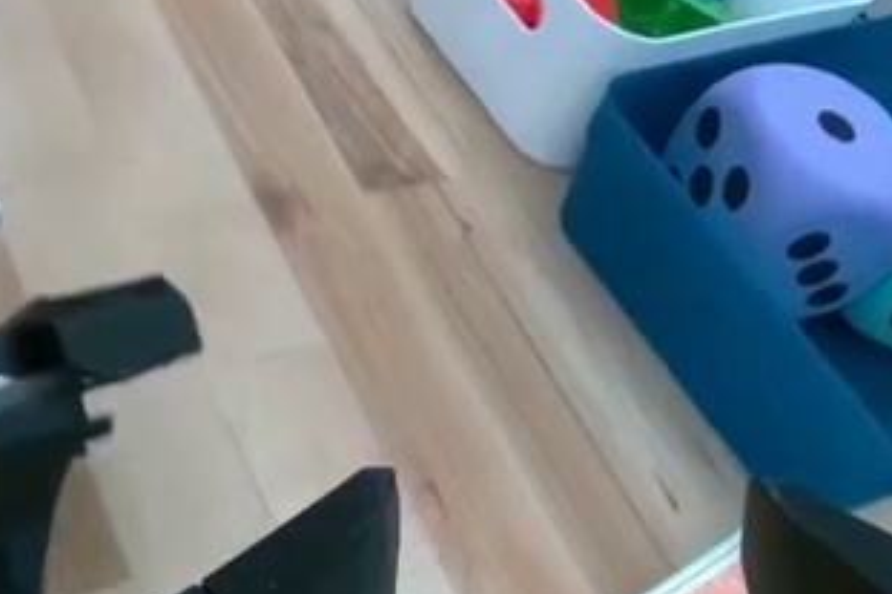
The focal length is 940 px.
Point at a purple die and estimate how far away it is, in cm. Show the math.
Location: (787, 156)
Opposite edges: (722, 82), (891, 270)
Size in the image = sqrt((891 - 722)^2 + (270 - 82)^2) = 253 px
Physical size: about 10.0 cm
Distance = focal length * physical size / size in the image = 940 * 10.0 / 253 = 37.2 cm
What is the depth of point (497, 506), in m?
0.32
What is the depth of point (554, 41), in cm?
37.3
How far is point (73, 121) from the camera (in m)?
0.34
